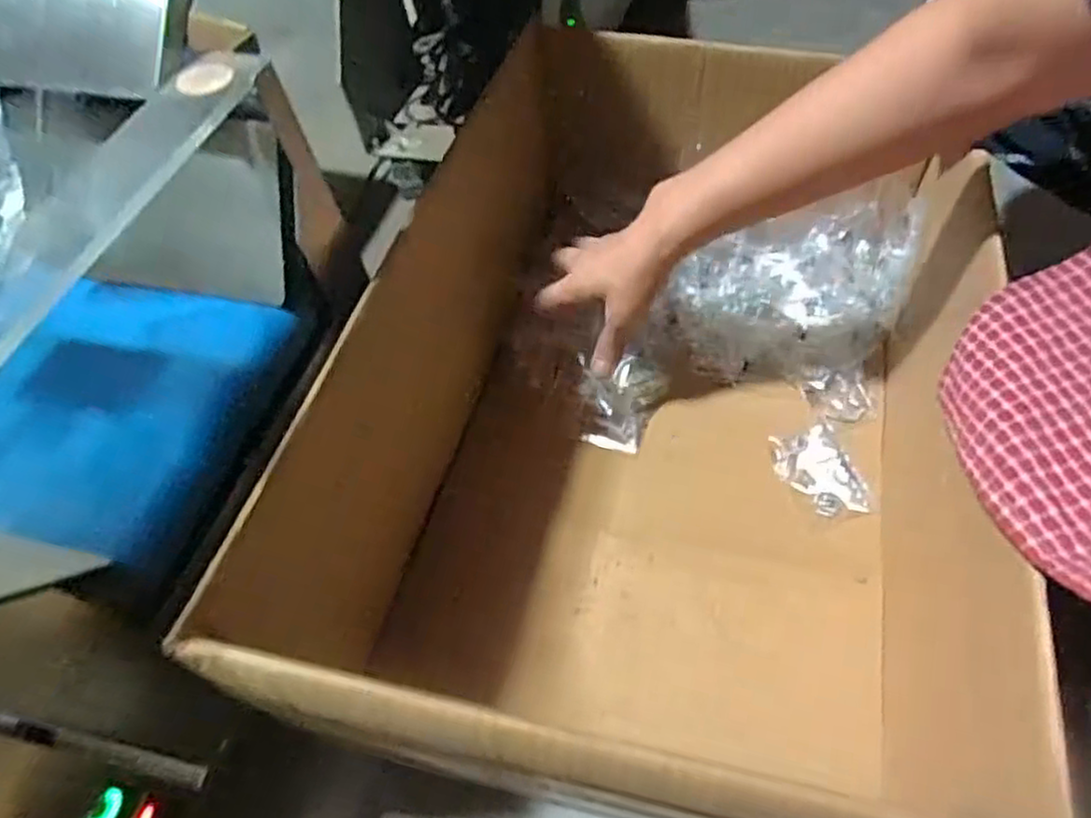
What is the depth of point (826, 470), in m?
0.586
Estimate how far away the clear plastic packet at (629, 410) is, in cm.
62.9
